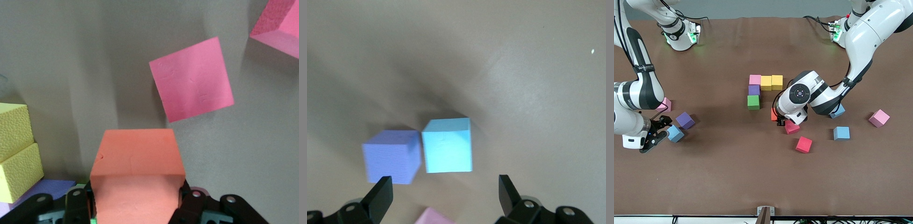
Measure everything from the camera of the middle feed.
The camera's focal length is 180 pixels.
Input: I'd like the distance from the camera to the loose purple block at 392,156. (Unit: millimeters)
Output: 244 mm.
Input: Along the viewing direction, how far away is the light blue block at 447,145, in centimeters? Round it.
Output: 23 cm.
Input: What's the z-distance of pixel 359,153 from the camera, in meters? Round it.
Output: 0.31 m.
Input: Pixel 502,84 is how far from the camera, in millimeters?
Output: 260 mm.
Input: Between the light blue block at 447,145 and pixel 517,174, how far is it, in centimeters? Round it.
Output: 14 cm.
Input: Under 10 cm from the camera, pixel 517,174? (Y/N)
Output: N.
